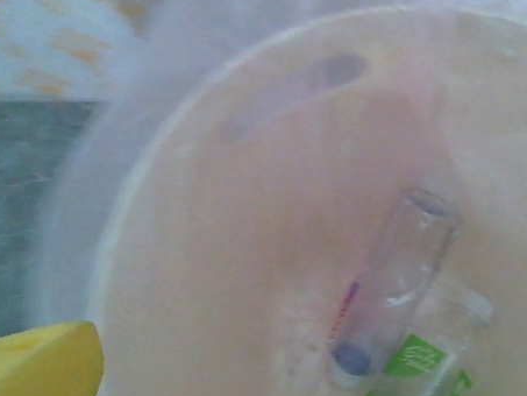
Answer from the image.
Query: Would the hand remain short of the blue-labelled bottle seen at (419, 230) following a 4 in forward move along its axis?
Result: Yes
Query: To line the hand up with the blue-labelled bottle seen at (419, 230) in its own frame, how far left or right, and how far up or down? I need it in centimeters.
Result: right by 7.5, down by 13.1
